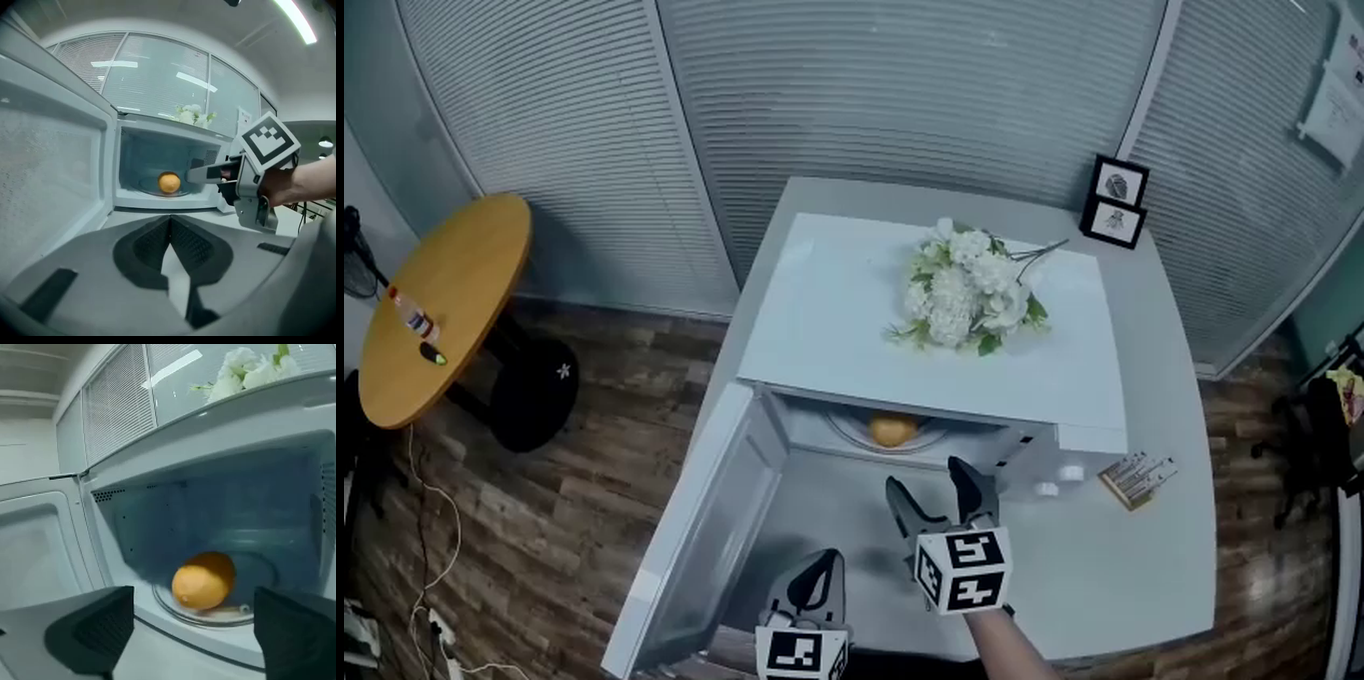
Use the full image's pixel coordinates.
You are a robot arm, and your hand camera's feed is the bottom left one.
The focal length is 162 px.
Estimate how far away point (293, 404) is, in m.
0.073
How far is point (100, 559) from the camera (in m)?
0.232
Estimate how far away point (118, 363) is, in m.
1.068
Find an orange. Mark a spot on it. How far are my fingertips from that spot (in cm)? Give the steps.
Where the fingertips would meet: at (179, 585), depth ≈ 10.7 cm
Orange: at (203, 581), depth ≈ 16.5 cm
Ahead = object depth - fingertip depth = 16.5 - 10.7 = 5.8 cm
Right of the fingertips ≈ 2.1 cm
Down from the fingertips ≈ 2.4 cm
Total distance = √(ahead² + right² + down²) = √(5.8² + 2.1² + 2.4²) = 6.6 cm
